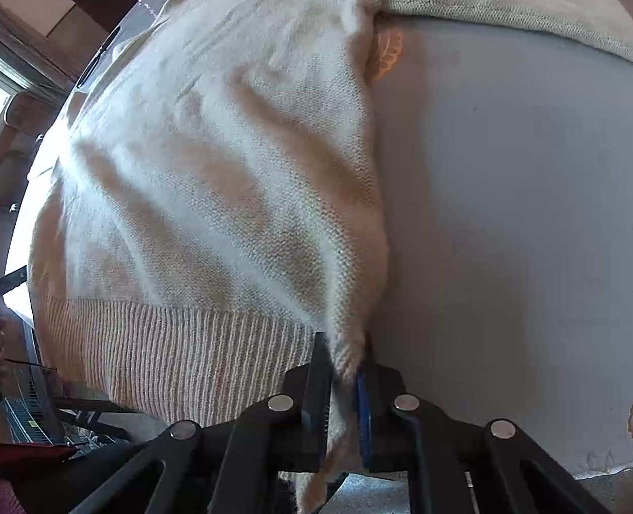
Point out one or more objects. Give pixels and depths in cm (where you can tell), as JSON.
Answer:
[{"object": "glossy lace-patterned cover", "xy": [550, 207]}, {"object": "sweater", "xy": [223, 157], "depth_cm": 14.7}]

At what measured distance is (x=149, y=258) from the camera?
0.473 ft

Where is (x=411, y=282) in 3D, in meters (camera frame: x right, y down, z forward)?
(0.034, 0.009, 0.110)

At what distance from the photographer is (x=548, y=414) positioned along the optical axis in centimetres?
7.8

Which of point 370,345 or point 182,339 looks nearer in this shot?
point 370,345

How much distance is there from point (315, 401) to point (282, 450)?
0.64 inches

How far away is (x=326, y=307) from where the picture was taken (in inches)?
4.34

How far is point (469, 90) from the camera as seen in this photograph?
0.387 feet

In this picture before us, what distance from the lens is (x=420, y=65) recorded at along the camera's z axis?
5.18 inches

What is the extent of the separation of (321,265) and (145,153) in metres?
0.142

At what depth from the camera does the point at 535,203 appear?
3.81 inches

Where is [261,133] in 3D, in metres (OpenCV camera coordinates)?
(-0.026, -0.057, 0.140)

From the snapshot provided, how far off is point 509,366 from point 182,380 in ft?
0.440

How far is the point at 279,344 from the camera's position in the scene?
4.68 inches

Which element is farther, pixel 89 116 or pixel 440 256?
pixel 89 116

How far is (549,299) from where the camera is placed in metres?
0.088

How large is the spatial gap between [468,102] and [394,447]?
5.28 inches

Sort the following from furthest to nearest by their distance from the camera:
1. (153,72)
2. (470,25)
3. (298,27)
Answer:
(153,72)
(298,27)
(470,25)
